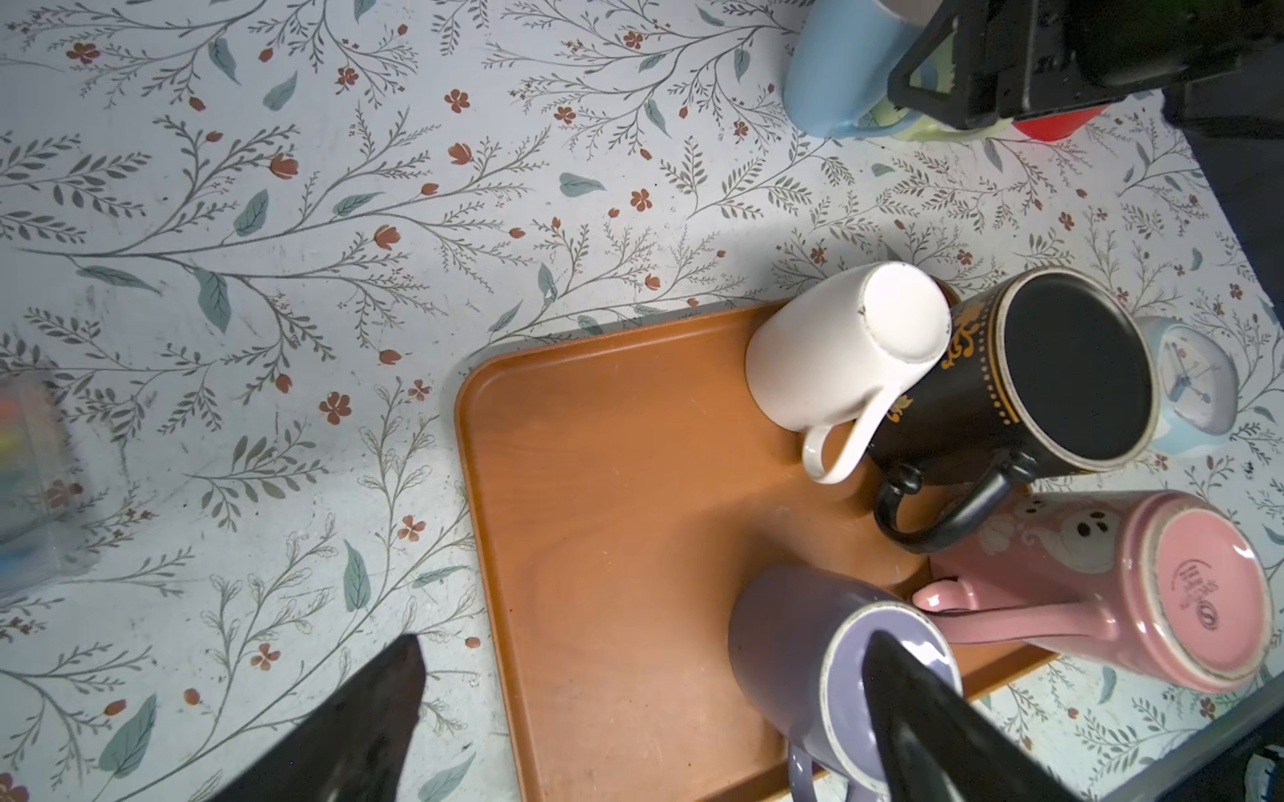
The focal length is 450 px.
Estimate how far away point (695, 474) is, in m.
0.293
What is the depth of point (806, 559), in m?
0.297
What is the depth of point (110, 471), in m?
0.234
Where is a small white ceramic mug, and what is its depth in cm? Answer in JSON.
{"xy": [853, 341], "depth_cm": 22.4}
